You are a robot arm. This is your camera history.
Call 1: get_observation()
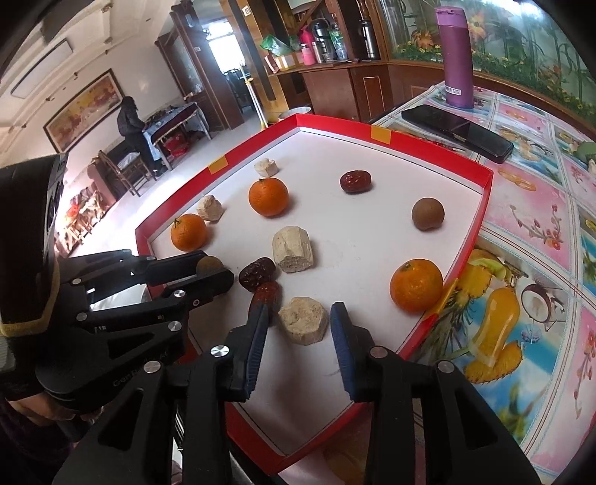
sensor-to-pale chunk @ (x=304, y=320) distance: 123 mm
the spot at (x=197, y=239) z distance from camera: 189 mm
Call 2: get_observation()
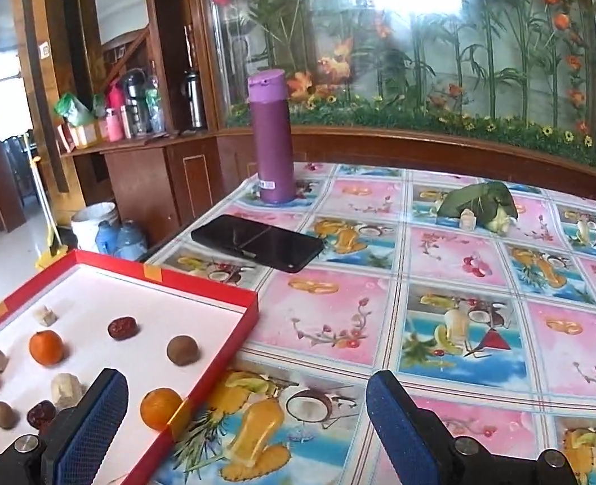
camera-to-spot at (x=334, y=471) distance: 184 mm
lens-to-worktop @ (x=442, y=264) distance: 403 mm
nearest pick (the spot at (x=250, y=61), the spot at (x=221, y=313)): The spot at (x=221, y=313)
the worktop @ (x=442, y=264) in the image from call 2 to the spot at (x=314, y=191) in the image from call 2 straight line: 302 mm
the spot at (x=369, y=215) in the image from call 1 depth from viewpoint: 174 mm
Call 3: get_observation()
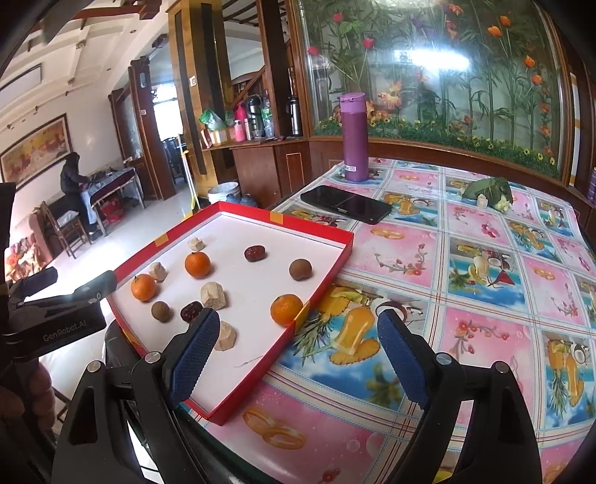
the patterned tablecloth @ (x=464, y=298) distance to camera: 208 mm
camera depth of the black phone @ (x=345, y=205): 403 mm
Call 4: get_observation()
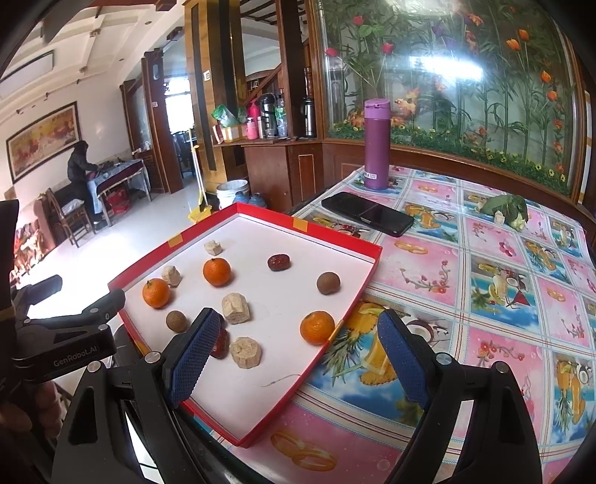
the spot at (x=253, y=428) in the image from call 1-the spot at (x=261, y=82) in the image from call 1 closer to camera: The spot at (x=253, y=428) in the image from call 1
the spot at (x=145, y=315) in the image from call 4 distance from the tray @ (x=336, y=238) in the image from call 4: 267 mm
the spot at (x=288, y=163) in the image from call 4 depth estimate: 1498 mm
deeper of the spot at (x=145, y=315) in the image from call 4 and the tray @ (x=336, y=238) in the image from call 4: The tray @ (x=336, y=238) in the image from call 4
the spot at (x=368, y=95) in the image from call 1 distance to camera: 1154 mm
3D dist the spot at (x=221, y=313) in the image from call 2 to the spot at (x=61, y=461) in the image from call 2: 272 mm
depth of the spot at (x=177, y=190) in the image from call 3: 3543 mm
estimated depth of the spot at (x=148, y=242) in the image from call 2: 1741 mm
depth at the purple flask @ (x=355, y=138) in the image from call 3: 487 mm
